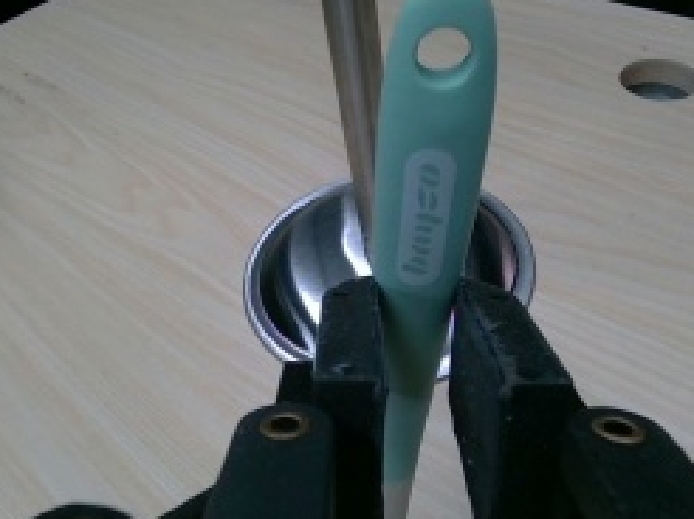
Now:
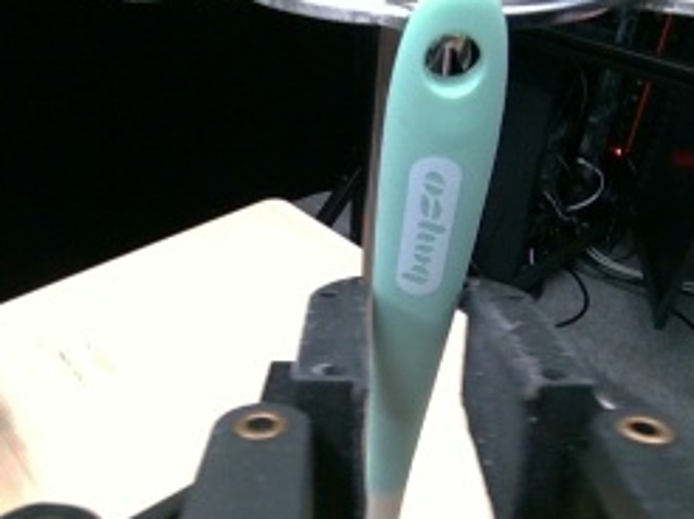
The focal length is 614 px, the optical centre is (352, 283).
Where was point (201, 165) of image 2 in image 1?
out of view
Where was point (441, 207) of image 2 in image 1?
moved
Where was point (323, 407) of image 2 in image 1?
on the gripper
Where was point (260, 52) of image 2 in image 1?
out of view
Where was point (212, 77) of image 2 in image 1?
out of view
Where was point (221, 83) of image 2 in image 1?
out of view
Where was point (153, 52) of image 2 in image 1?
out of view
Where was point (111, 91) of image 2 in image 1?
out of view
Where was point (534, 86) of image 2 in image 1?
out of view
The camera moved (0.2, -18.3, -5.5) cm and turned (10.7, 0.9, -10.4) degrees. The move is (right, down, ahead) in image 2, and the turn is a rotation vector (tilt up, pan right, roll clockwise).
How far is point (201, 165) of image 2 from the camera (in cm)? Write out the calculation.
In image 1: out of view, so can't triangulate
Depth: about 143.8 cm
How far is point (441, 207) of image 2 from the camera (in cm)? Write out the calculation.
In image 1: it moved, so can't triangulate
Depth: about 9.2 cm
